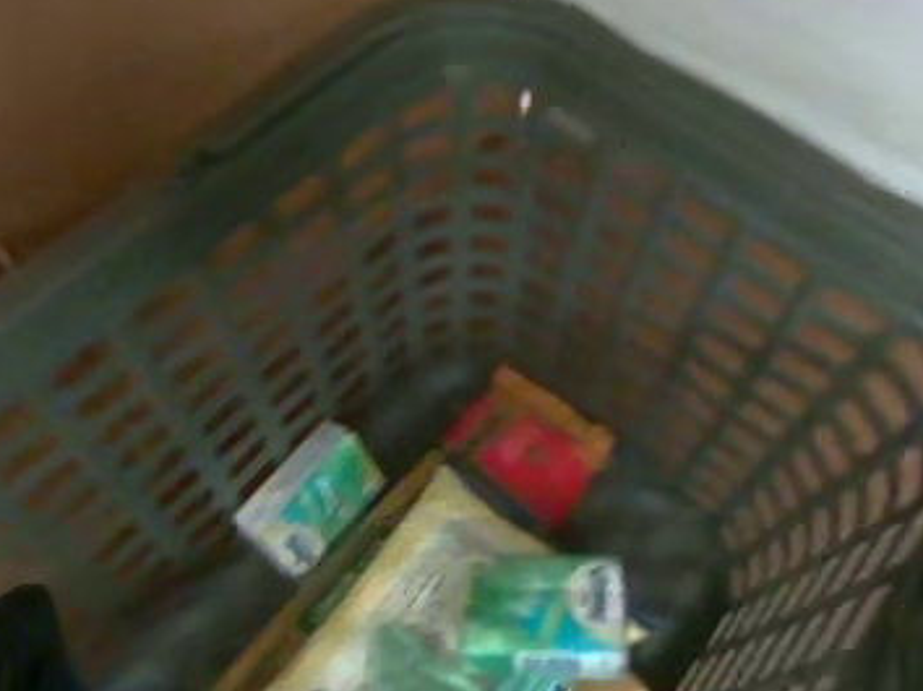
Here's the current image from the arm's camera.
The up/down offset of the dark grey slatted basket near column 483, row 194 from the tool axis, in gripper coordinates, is 5 cm down.
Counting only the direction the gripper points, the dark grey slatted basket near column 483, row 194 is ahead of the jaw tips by 34 cm.
